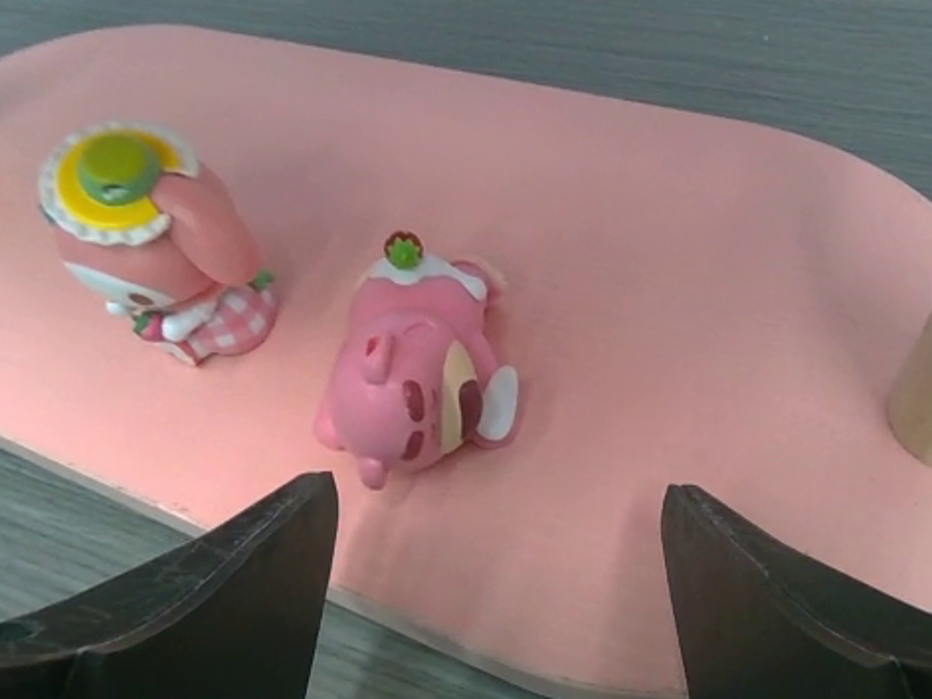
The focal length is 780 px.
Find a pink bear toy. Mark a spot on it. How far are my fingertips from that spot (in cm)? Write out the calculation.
Where the fingertips would meet: at (493, 506), depth ≈ 14.9 cm
Pink bear toy: at (418, 383), depth ≈ 15.5 cm
Ahead = object depth − fingertip depth = 15.5 − 14.9 = 0.6 cm
Right of the fingertips ≈ -1.5 cm
Down from the fingertips ≈ -2.4 cm
Total distance = √(ahead² + right² + down²) = √(0.6² + (-1.5)² + (-2.4)²) = 2.9 cm
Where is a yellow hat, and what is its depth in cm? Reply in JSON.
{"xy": [97, 177], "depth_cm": 16.1}
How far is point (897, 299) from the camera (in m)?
0.192
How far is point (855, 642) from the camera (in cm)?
7.5
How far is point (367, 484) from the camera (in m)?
0.162
